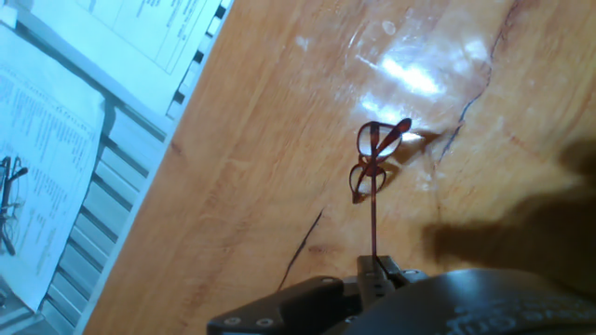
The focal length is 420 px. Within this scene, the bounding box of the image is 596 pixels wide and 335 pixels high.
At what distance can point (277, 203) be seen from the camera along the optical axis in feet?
1.26

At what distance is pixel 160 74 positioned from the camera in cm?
41.7

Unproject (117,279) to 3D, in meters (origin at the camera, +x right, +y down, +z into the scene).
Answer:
(-0.208, 0.123, 0.472)

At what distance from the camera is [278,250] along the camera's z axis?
0.39 m

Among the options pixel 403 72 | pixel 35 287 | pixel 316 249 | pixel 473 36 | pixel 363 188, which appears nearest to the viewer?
pixel 473 36

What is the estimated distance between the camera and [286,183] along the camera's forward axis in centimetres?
37.9

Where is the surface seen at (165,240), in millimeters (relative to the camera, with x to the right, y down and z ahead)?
(-144, 74, 439)

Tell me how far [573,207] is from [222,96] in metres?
0.30

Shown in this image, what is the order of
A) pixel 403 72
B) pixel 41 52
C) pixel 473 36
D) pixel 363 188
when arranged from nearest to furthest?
pixel 473 36 → pixel 403 72 → pixel 363 188 → pixel 41 52

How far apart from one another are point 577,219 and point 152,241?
385 mm

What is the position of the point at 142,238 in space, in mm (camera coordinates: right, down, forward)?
(-173, 74, 451)

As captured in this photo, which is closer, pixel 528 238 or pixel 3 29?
pixel 528 238

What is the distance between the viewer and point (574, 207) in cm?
29.7

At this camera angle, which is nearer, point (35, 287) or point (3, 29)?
point (3, 29)

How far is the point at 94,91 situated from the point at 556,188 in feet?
1.44

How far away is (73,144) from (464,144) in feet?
1.34

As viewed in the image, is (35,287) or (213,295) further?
(35,287)

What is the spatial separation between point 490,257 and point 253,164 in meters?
0.21

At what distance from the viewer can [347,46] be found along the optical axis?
13.48 inches

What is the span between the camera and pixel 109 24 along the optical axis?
43.0 centimetres

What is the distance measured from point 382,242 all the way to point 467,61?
156 millimetres

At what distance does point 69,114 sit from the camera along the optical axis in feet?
1.53

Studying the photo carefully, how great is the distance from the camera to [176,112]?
41.6 centimetres
